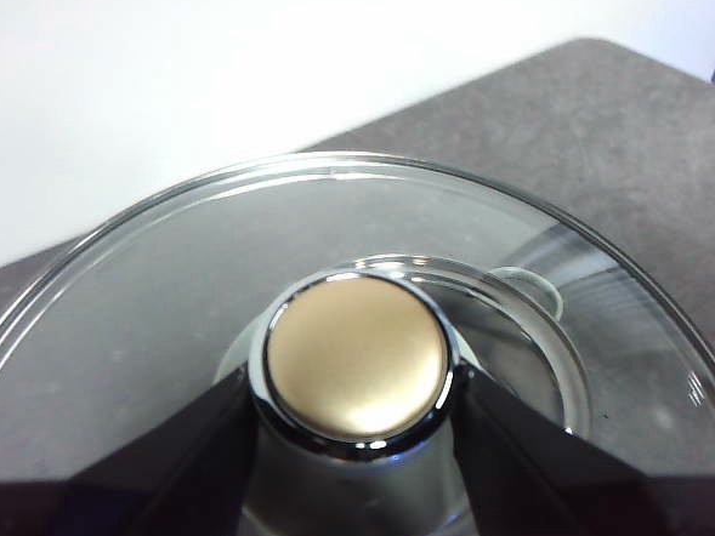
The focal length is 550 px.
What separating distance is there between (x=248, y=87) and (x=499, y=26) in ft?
1.47

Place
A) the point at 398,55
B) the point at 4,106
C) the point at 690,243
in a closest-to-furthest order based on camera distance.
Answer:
the point at 4,106 < the point at 690,243 < the point at 398,55

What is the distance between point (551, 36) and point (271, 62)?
1.828 feet

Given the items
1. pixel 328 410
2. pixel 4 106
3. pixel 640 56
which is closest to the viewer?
pixel 328 410

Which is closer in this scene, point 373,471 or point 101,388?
point 373,471

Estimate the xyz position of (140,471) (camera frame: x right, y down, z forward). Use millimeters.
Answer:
(-32, 30, 81)

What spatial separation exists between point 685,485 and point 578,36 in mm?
1138

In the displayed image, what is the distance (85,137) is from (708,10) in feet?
4.34

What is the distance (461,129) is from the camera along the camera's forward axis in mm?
835

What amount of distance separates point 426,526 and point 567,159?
73.7 centimetres

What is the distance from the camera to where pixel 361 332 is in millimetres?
111

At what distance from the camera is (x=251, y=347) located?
4.30 inches

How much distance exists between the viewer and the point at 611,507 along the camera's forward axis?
0.211 ft

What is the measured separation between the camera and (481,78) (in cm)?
94.2

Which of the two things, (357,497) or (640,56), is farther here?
(640,56)

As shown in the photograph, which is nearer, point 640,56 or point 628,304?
point 628,304

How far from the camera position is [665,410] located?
0.50m

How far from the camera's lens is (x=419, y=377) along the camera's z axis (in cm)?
10.5

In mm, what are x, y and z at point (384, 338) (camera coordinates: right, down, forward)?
(5, 14, 110)

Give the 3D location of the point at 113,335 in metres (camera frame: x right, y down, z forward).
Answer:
(-0.220, 0.061, 0.499)

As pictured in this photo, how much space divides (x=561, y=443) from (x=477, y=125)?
804 mm

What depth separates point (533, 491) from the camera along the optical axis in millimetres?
84

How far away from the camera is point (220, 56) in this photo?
66.1 cm
